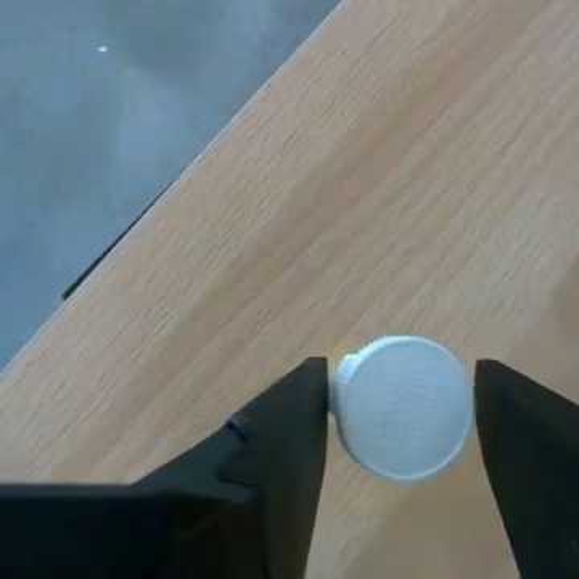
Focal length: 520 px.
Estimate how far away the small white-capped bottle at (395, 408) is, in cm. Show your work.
Actual size ≈ 2.6 cm
Edges: (332, 408), (473, 408)
Apparent size = 473 − 332 = 141 px
Distance from the camera = focal length × actual size / apparent size = 520 × 2.6 / 141 = 9.6 cm
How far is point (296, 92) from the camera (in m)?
0.173
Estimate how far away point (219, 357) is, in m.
0.158
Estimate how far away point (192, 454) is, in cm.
6.6
